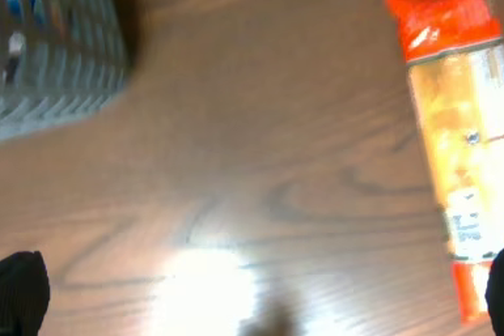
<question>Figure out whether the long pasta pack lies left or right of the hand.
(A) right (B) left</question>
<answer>A</answer>
